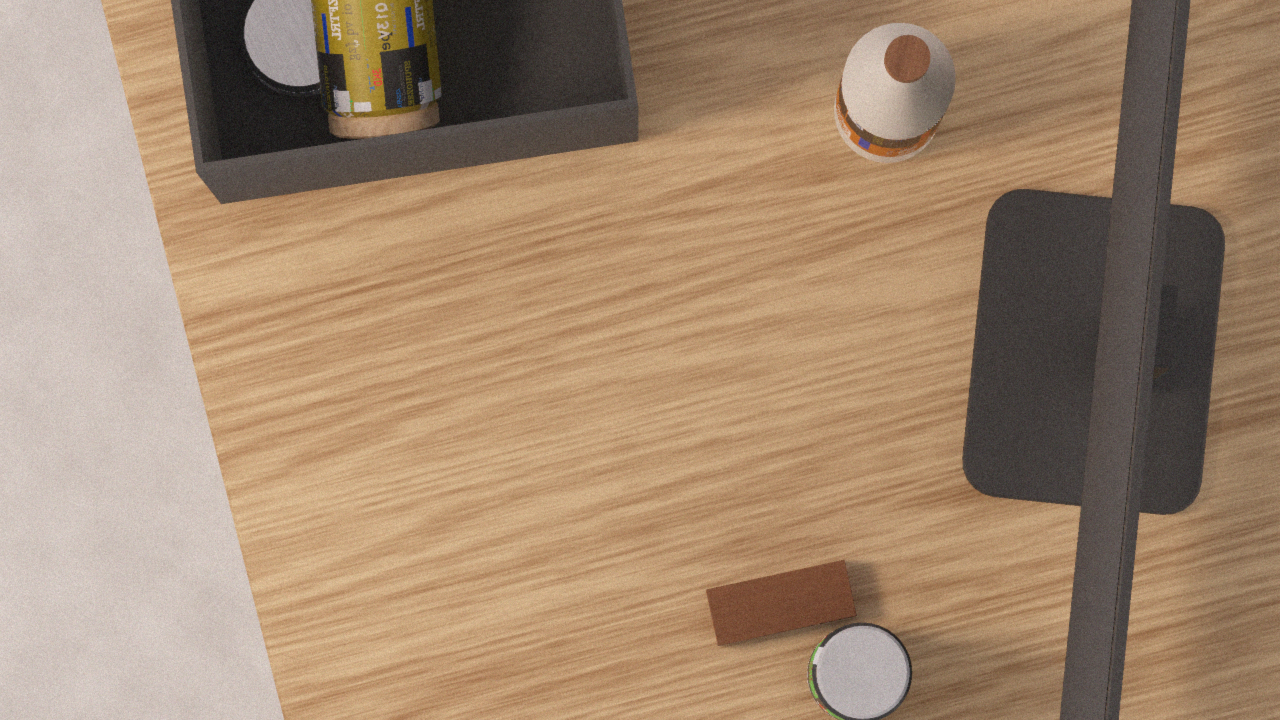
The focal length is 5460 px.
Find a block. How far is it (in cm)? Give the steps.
Pixel: (781, 602)
Opposite edges: (712, 617), (850, 587)
Span in the image = √((850 − 712)² + (617 − 587)²) = 141 px
Physical span ≈ 9.9 cm
Depth = focal length × physical span ÷ span in the image = 5460 × 9.9 ÷ 141 = 383.4 cm
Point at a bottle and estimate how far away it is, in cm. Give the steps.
Pixel: (894, 92)
Opposite edges: (844, 69), (943, 116)
Span in the image = √((943 − 844)² + (116 − 69)²) = 110 px
Physical span ≈ 7.4 cm
Depth = focal length × physical span ÷ span in the image = 5460 × 7.4 ÷ 110 = 367.3 cm
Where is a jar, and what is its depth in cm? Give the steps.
Pixel: (377, 66)
Opposite edges: (318, 71), (437, 59)
Span in the image = √((437 − 318)² + (71 − 59)²) = 120 px
Physical span ≈ 8.3 cm
Depth = focal length × physical span ÷ span in the image = 5460 × 8.3 ÷ 120 = 377.7 cm
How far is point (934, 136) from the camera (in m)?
3.885
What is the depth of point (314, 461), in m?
3.869
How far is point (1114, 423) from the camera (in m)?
3.564
